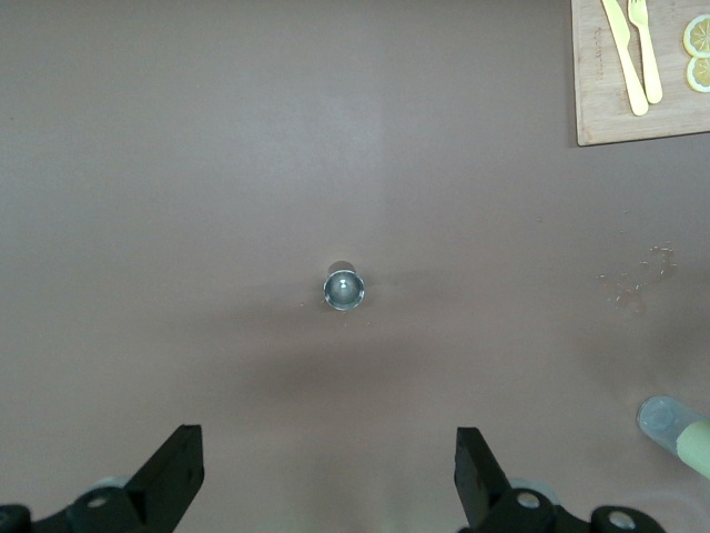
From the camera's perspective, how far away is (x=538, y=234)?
2.068ft

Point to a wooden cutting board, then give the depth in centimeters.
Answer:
(610, 110), 58.9 centimeters

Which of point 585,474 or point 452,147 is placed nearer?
point 452,147

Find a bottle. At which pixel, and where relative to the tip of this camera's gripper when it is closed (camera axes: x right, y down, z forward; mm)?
(677, 428), offset (484, 171, 469)

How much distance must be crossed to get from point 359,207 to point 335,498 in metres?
0.455

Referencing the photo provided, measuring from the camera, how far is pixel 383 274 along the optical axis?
2.043ft

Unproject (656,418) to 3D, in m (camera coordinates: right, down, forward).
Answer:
(0.469, 0.231, 0.671)

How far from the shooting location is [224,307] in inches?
24.08

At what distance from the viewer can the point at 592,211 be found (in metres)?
0.631

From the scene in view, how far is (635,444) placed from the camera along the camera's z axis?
2.305 feet

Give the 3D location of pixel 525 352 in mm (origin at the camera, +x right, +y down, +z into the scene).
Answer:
(257, 125, 660)

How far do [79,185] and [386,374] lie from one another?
50.2cm

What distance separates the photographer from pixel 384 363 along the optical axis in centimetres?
64.5

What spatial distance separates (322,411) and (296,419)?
0.132 ft

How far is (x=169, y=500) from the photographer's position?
0.130m

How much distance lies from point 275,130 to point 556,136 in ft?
1.294

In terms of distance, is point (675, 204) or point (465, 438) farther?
point (675, 204)

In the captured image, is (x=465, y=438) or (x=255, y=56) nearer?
(x=465, y=438)

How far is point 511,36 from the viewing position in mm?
580

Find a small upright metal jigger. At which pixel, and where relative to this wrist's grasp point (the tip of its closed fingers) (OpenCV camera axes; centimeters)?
[344,289], offset (-0.7, -4.1, 35.1)
